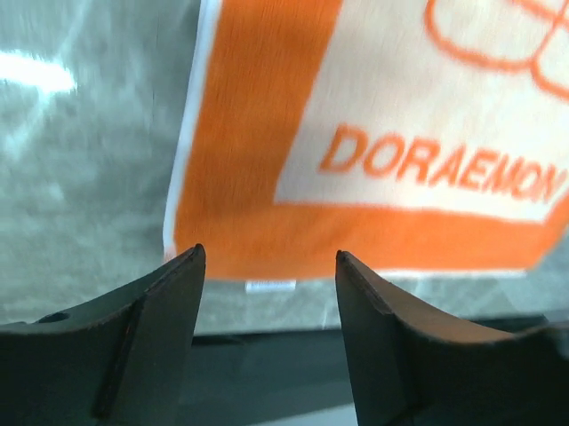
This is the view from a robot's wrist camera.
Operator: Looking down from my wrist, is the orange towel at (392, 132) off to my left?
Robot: No
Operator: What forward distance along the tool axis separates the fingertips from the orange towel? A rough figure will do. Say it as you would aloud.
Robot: Seventy-five millimetres
